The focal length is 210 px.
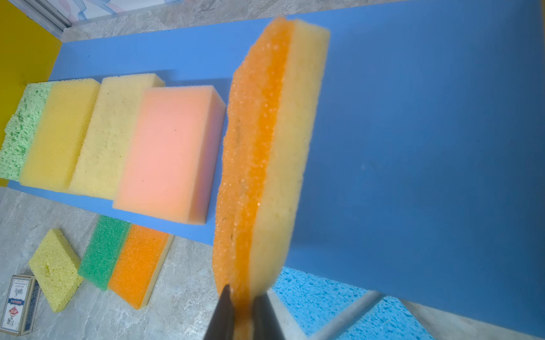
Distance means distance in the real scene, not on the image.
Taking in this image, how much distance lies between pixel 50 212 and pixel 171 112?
45.3 cm

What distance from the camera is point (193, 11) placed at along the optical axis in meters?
0.434

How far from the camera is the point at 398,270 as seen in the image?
0.140 meters

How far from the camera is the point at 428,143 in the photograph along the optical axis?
15.4cm

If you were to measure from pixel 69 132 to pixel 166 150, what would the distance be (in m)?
0.126

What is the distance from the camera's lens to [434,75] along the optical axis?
0.164 meters

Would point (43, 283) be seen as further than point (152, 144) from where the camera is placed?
Yes

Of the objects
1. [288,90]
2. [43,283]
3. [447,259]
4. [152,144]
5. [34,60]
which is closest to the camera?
[288,90]

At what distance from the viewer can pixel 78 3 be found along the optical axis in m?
0.495

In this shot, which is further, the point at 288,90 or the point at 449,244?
the point at 449,244

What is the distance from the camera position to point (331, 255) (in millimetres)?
148

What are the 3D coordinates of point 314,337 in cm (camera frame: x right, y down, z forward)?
(4.8, 18.7, 26.1)

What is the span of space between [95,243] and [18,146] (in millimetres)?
181

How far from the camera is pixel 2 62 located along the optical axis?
213 millimetres

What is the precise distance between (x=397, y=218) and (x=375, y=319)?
0.159m

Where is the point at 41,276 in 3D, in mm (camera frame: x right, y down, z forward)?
(-419, 182, 331)

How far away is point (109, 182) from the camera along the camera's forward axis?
169 mm

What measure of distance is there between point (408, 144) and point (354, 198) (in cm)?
4.8

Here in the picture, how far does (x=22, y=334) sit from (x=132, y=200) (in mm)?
439

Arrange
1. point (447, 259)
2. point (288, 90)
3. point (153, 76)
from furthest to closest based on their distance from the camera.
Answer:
point (153, 76)
point (447, 259)
point (288, 90)

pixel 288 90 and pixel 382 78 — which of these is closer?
pixel 288 90

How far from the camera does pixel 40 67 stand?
0.248 meters

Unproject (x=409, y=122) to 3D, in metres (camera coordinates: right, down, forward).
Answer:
(0.090, -0.030, 0.159)
